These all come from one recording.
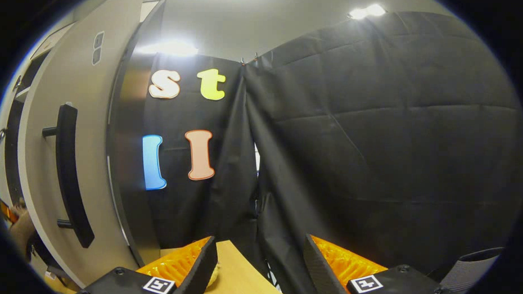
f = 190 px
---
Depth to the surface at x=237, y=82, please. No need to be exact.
About 1.23 m.
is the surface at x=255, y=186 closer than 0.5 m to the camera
no
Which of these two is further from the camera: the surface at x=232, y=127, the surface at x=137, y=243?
Probably the surface at x=232, y=127.
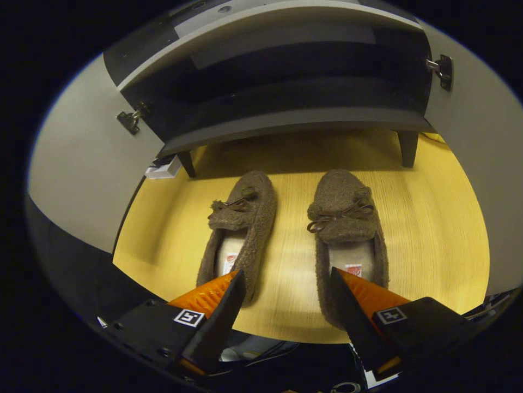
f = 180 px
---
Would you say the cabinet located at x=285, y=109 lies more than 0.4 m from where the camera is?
no
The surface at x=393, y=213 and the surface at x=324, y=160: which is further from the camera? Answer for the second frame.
It's the surface at x=324, y=160.
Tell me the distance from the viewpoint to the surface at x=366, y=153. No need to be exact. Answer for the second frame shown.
Close to 0.28 m.
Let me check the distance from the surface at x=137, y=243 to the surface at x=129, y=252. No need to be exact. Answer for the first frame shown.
About 0.04 m.
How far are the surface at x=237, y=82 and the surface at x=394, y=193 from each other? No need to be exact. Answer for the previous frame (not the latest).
Just about 1.20 m.
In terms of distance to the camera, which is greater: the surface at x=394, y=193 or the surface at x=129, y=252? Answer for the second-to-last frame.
the surface at x=394, y=193
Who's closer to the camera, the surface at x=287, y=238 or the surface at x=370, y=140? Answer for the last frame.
Should be the surface at x=287, y=238.
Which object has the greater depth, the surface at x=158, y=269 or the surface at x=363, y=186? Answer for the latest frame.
That would be the surface at x=158, y=269.
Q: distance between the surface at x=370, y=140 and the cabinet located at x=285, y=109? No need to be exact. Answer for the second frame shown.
Close to 0.20 m.
